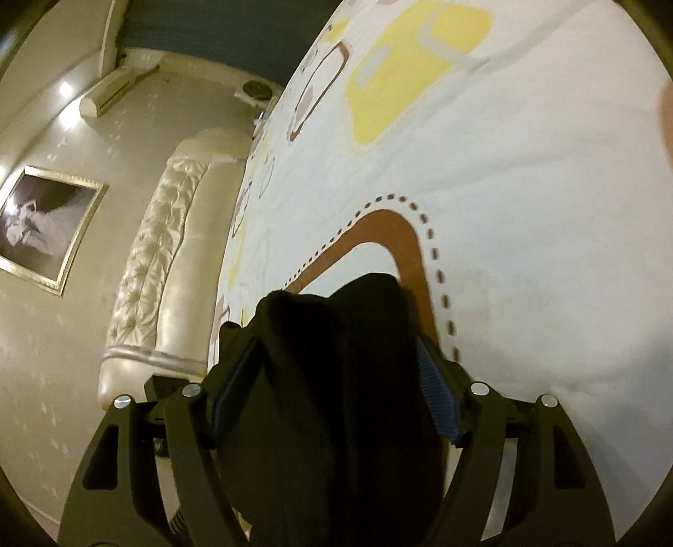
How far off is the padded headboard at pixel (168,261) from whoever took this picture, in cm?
Close to 112 centimetres.
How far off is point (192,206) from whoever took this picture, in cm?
Close to 128 centimetres.
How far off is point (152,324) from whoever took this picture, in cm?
Close to 95 centimetres.
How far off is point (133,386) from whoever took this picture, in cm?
Close to 79 centimetres.
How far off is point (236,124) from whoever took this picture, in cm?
Close to 209 centimetres.
